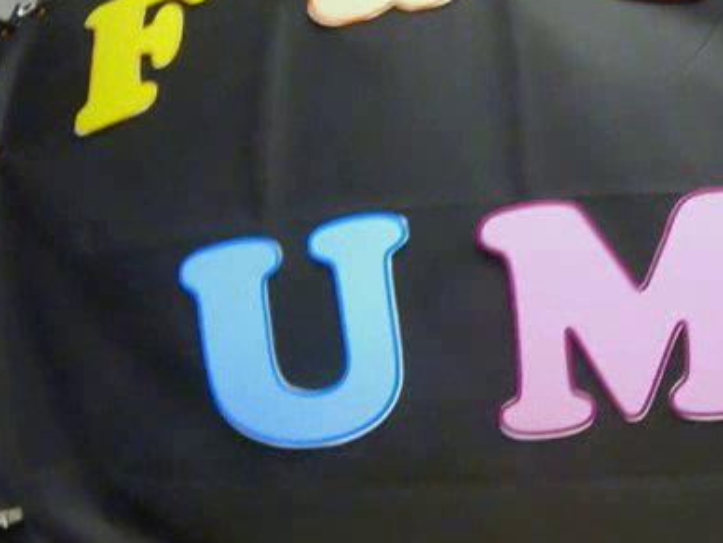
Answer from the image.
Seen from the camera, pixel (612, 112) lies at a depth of 26.0 inches.
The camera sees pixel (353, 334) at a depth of 29.6 inches.
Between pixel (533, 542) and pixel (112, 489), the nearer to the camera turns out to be pixel (533, 542).
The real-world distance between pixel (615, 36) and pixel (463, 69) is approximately 7.7 inches.
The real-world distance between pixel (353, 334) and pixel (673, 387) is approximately 15.4 inches.
